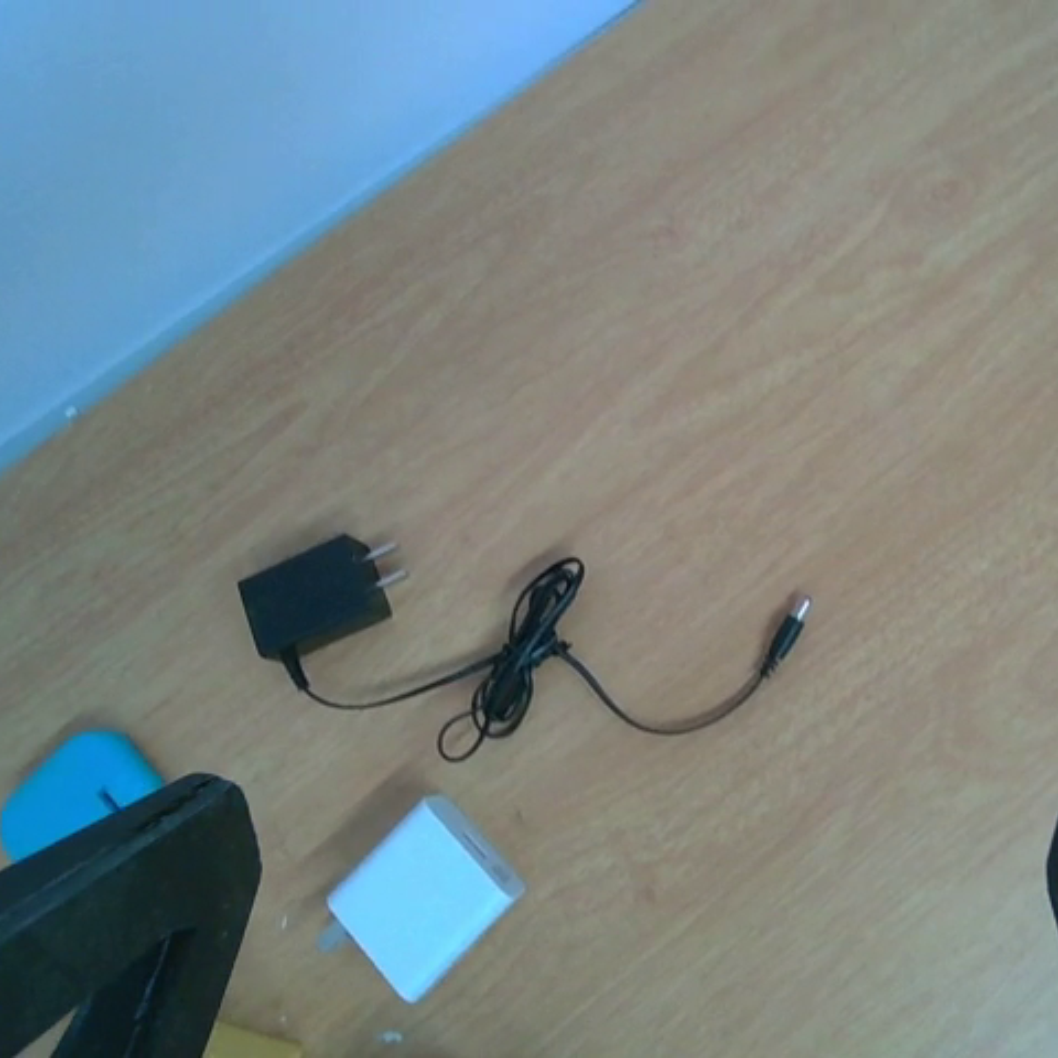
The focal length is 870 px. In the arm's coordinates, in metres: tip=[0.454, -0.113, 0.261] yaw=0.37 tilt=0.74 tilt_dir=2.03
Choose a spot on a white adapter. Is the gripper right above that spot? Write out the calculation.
White adapter: pixel (430, 887)
Where the gripper would land: (708, 792)
Error right in the image ≈ -0.100 m
Error up in the image ≈ -0.033 m
Image right, in the arm's axes = (cos(yaw), sin(yaw)) = (cos(0.37), sin(0.37)) = (0.932, 0.362)
Image up, in the arm's axes = (-sin(yaw), cos(yaw)) = (-0.362, 0.932)
Move = error right * image right + error up * image up = -0.100 * (0.932, 0.362) + (-0.033) * (-0.362, 0.932) = (-0.081, -0.067) m
Goal = tip + move = (0.454, -0.113) + (-0.081, -0.067) = (0.373, -0.180) m
Length of the move = sqrt((-0.081)^2 + (-0.067)^2) = 0.105 m
Lined up (within 0.02 m)? 0.105 >= 0.02, so no
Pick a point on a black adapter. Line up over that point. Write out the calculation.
Black adapter: pixel (318, 596)
Where the gripper would land: (708, 792)
Error right in the image ≈ -0.153 m
Error up in the image ≈ 0.072 m
Image right, in the arm's axes = (cos(yaw), sin(yaw)) = (cos(0.37), sin(0.37)) = (0.932, 0.362)
Image up, in the arm's axes = (-sin(yaw), cos(yaw)) = (-0.362, 0.932)
Move = error right * image right + error up * image up = -0.153 * (0.932, 0.362) + 0.072 * (-0.362, 0.932) = (-0.169, 0.012) m
Goal = tip + move = (0.454, -0.113) + (-0.169, 0.012) = (0.285, -0.101) m
Length of the move = sqrt((-0.169)^2 + 0.012^2) = 0.169 m
Already lined up (within 0.02 m)? 0.169 >= 0.02, so no
